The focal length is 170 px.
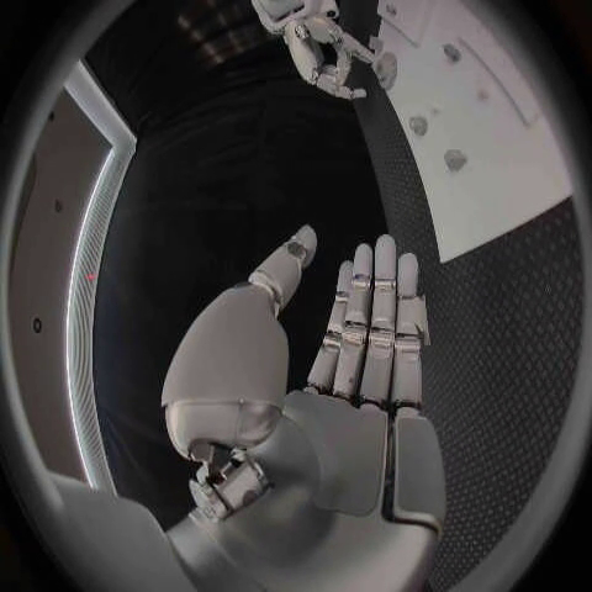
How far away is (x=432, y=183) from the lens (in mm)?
159

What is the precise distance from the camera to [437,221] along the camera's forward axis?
16.8 centimetres

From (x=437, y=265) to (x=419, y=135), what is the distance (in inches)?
5.95

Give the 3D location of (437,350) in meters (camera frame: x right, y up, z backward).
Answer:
(0.198, -0.063, -0.186)

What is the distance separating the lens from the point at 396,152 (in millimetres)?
231

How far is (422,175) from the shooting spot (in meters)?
0.173

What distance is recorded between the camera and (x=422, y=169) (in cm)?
17.0

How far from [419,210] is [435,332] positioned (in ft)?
0.491

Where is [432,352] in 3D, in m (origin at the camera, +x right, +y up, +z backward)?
(0.199, -0.067, -0.197)

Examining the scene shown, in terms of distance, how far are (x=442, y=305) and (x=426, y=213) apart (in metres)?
0.108

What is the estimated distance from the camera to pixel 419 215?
206 mm

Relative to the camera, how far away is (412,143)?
0.174 m

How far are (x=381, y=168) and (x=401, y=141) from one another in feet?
0.309

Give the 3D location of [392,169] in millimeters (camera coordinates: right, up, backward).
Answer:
(181, 198, -258)

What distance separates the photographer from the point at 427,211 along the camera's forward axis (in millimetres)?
188

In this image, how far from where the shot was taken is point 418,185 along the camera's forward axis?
7.64 inches
